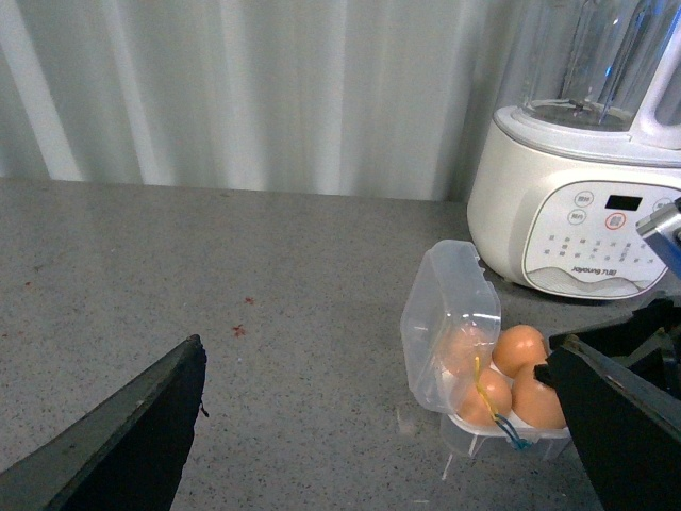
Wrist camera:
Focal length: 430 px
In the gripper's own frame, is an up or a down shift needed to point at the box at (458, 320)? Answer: To aim directly at the box at (458, 320), the end effector must shift, in its own frame, down.
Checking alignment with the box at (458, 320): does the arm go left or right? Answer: The lateral correction needed for the box at (458, 320) is to the right.
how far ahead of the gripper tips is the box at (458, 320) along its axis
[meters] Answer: Ignoring sideways offset, the box at (458, 320) is ahead of the fingertips along the approach axis by 0.127 meters.
